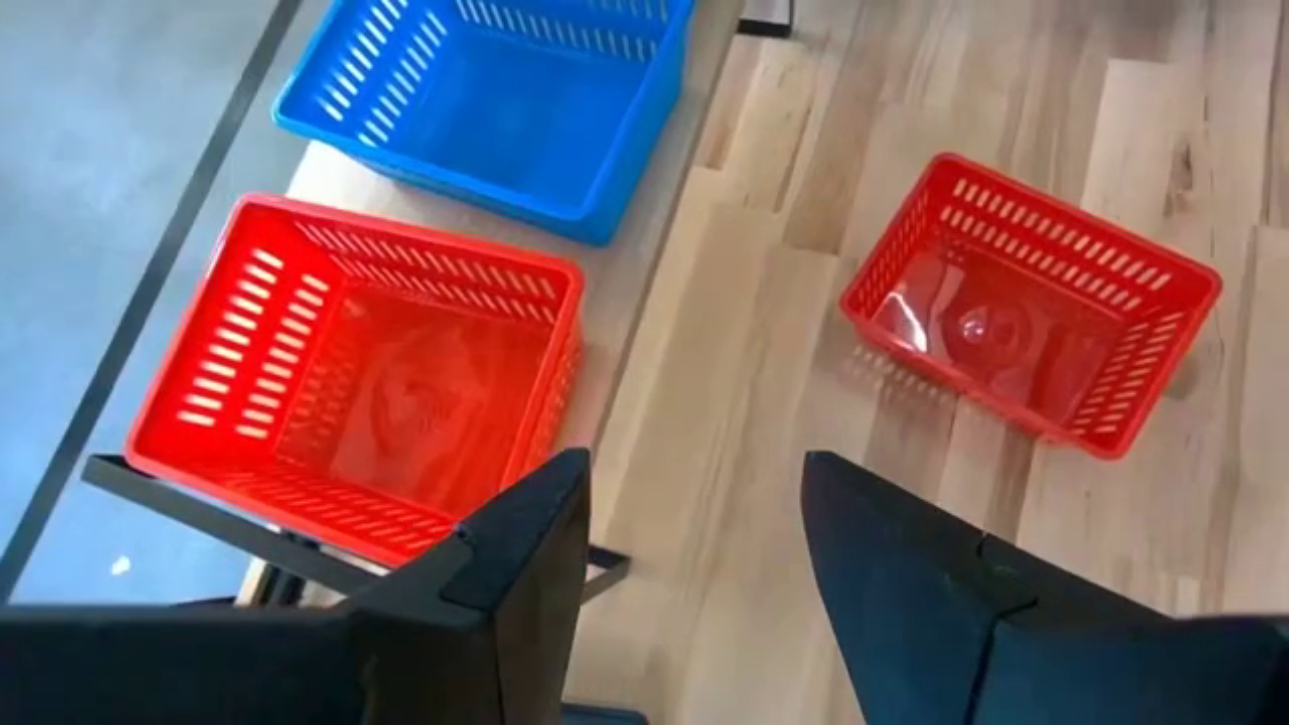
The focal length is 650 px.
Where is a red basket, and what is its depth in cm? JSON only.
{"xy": [355, 383], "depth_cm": 29.2}
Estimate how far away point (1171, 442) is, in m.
0.360
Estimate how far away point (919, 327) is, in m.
0.402
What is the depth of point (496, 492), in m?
0.268
